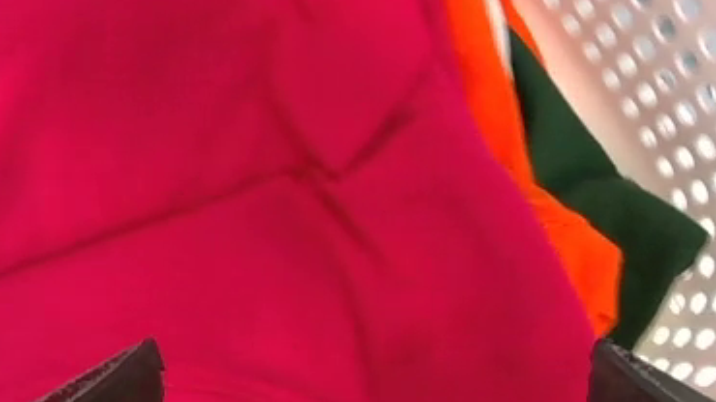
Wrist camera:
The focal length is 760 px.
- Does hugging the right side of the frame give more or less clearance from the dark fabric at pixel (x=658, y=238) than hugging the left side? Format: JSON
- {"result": "less"}
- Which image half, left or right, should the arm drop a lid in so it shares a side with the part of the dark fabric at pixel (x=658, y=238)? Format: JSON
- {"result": "right"}
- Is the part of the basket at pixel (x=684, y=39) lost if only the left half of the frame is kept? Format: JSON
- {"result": "yes"}
